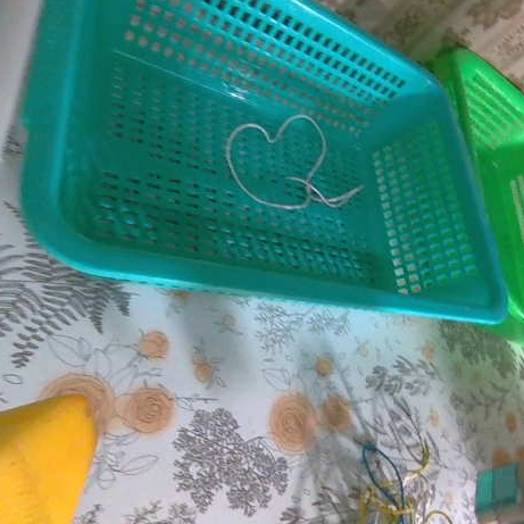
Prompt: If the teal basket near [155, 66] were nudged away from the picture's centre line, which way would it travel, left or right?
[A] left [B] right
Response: A

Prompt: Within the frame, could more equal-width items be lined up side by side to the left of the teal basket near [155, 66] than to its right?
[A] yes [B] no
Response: B

